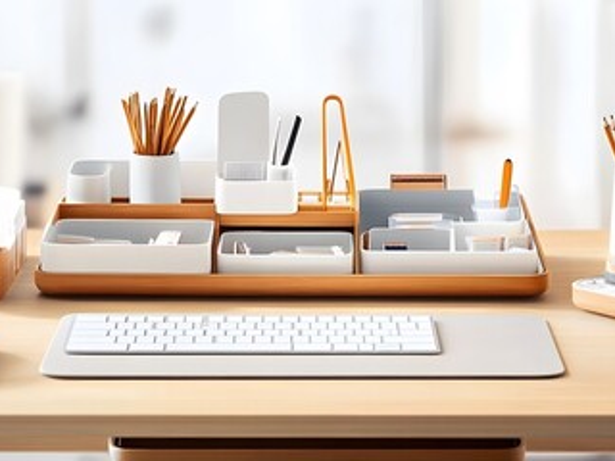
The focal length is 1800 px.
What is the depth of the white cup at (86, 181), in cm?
228.5
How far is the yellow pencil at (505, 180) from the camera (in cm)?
227.1
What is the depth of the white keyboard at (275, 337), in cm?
188.0
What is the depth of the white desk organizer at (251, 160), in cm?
227.3
